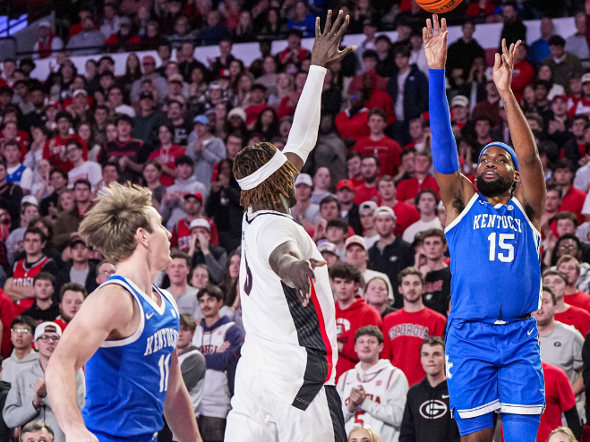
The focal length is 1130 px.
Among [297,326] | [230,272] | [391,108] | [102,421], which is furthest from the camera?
[391,108]

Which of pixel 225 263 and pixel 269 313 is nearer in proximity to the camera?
pixel 269 313

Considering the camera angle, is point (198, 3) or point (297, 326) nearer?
point (297, 326)

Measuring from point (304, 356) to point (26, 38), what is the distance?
19194 millimetres

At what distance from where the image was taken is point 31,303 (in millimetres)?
13706

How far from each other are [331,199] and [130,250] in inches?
347

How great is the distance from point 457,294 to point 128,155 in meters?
10.8

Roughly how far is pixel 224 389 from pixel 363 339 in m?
1.85

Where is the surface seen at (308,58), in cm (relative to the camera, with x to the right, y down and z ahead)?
(23, -275, 1904)

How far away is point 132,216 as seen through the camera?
5085 mm

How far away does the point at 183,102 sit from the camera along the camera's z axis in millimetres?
17729

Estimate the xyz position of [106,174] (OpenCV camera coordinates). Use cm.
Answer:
(-270, -67, 1628)

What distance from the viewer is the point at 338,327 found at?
11.6m

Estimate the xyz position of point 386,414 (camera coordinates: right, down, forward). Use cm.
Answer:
(88, 187, 1080)

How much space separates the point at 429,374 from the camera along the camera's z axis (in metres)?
10.7

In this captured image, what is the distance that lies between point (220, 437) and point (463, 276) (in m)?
5.50

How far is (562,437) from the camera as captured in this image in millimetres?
9341

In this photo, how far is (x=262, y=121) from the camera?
16.6 metres

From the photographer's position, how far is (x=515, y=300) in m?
6.72

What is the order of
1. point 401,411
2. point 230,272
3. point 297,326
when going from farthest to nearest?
point 230,272, point 401,411, point 297,326

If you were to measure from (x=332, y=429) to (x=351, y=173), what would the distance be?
916 centimetres

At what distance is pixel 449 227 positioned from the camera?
23.0 feet

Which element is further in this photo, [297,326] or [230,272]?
[230,272]
